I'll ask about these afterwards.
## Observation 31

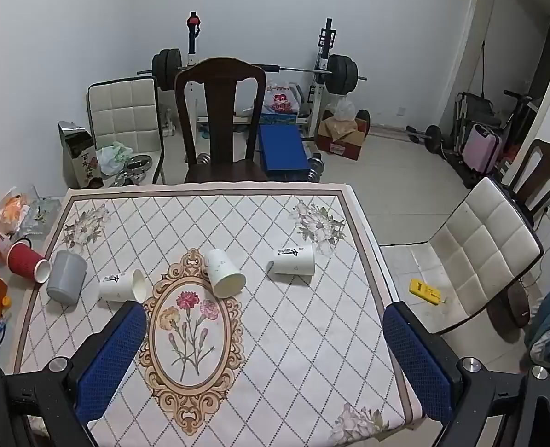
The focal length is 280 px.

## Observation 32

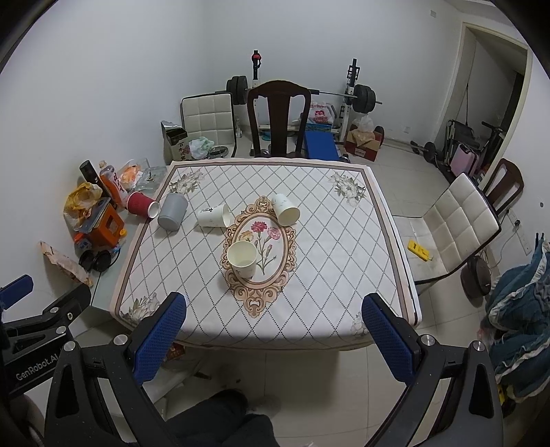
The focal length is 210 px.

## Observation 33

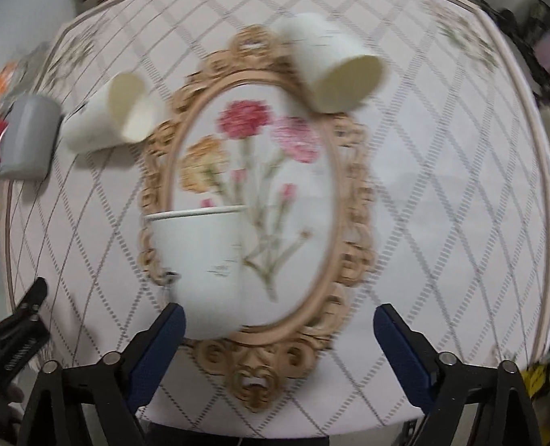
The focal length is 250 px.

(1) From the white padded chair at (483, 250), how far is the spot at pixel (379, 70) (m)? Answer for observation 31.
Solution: 2.0 metres.
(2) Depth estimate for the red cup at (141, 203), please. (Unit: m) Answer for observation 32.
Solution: 0.6 metres.
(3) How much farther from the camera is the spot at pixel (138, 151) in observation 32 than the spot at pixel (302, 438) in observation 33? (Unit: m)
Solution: 0.7 metres.
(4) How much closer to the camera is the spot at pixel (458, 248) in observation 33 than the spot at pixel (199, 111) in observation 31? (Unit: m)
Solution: 2.0 metres.
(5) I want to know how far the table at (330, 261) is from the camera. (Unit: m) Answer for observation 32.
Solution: 0.6 metres.
